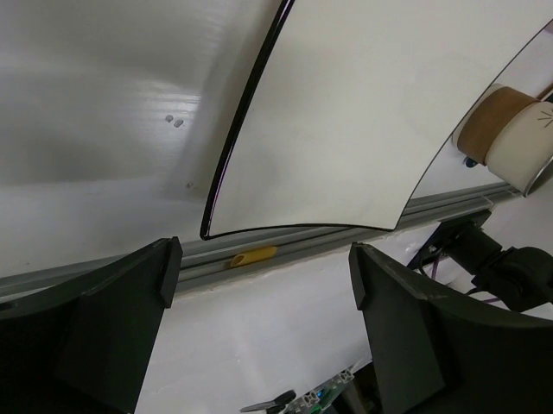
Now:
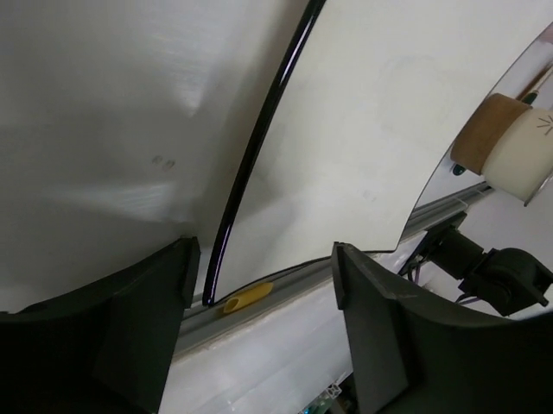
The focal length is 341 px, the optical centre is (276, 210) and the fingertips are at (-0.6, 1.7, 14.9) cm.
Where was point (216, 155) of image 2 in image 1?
[218, 118]
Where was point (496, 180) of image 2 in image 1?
[498, 170]
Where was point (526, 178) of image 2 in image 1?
[524, 168]
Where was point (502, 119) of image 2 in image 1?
[506, 111]
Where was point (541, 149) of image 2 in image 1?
[539, 141]
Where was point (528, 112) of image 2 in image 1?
[532, 105]
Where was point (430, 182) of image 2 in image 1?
[432, 169]
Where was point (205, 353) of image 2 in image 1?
[209, 293]
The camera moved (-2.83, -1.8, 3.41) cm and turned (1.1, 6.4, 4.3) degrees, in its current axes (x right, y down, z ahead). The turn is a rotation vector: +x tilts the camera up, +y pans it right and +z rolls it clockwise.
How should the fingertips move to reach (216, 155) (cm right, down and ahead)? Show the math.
Match in image 1: (218, 118)
Lens distortion: small
With the camera's turn undone = (218, 118) rotated by (-1.1, -6.4, -4.3) degrees = (172, 129)
Shift in x = 172 - 216 = -44 px
Pixels from centre = 172 - 276 = -104 px
Depth = (focal length * move right - pixels from centre * move ahead) / shift = (341 * (-2.83) - (-104) * 3.41) / (-44) = (-965.03 - (-354.64)) / (-44) = -610.39 / (-44) = 13.9 cm
Right of the camera = (x - centre x) * depth / focal length = (216 - 276) * 13.9 / 341 = -2.4 cm
Down from the camera = (y - centre y) * depth / focal length = (155 - 210) * 13.9 / 341 = -2.2 cm
Offset = (right, down, depth) - fingertips = (-2.4, -2.2, 13.9) - (-0.6, 1.7, 14.9) = (-1.8, -3.9, -1.0) cm
Between the fingers? no
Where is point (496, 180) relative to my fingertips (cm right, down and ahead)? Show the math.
Match in image 1: (498, 170)
Lens distortion: small
With the camera's turn undone = (498, 170) rotated by (-1.1, -6.4, -4.3) degrees = (444, 165)
Shift in x = 444 - 496 = -52 px
Pixels from centre = 444 - 276 = 168 px
Depth = (focal length * move right - pixels from centre * move ahead) / shift = (341 * (-2.83) - 168 * 3.41) / (-52) = (-965.03 - 572.88) / (-52) = -1537.91 / (-52) = 29.6 cm
Right of the camera: about 19.4 cm
Down from the camera: about -2.6 cm
Offset = (right, down, depth) - fingertips = (19.4, -2.6, 29.6) - (-0.6, 1.7, 14.9) = (20.0, -4.3, 14.7) cm
Between the fingers? no
